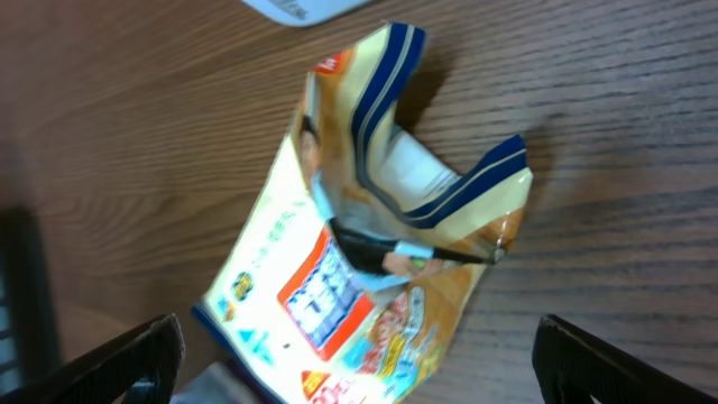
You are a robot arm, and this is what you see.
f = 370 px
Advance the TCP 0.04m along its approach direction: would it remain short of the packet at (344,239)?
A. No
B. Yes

A.

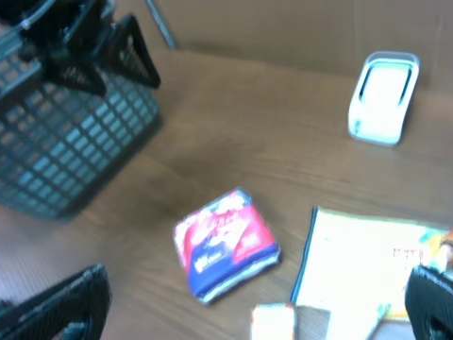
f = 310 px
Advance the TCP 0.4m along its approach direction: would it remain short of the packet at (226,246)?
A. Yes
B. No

B.

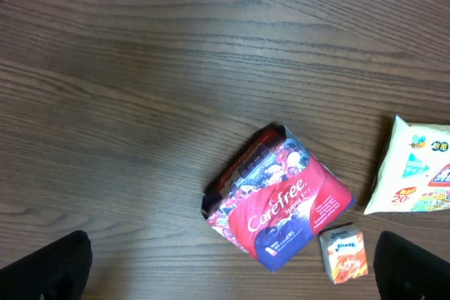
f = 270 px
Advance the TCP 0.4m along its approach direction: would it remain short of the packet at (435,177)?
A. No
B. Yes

A.

